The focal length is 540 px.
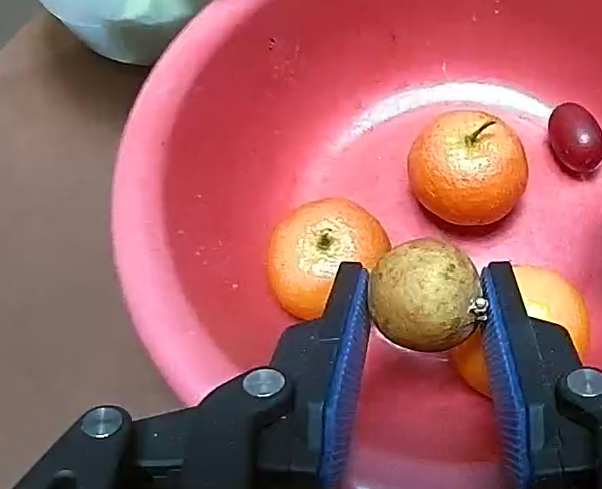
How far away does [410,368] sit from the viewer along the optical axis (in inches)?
6.10

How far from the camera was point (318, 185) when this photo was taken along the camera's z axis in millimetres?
191

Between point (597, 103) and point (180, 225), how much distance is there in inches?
5.98

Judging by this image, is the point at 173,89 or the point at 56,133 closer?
the point at 173,89

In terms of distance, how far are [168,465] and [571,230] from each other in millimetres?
150

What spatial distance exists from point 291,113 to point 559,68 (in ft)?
0.339

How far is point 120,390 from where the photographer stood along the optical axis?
0.589 feet

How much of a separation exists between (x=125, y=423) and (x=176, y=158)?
9.1cm

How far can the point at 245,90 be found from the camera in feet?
0.578

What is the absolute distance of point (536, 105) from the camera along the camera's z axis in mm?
188

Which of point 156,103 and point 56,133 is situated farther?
point 56,133

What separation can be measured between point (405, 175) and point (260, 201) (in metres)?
0.053

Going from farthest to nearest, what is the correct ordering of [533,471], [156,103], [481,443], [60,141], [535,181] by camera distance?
[60,141] > [535,181] > [156,103] > [481,443] > [533,471]

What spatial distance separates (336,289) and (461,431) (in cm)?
5.1

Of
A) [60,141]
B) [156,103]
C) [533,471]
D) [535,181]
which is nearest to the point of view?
[533,471]

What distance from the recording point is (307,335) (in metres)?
0.101

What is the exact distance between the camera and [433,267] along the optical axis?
11.0 centimetres

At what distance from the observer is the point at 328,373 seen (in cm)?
9.0

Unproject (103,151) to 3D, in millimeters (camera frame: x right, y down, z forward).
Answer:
(-90, -37, 229)

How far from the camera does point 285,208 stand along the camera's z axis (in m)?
0.186

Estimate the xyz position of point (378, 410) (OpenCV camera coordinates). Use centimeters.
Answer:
(1.9, 4.4, 13.7)

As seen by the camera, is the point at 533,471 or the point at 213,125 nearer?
the point at 533,471

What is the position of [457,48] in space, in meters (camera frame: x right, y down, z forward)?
(0.060, -0.076, 0.193)
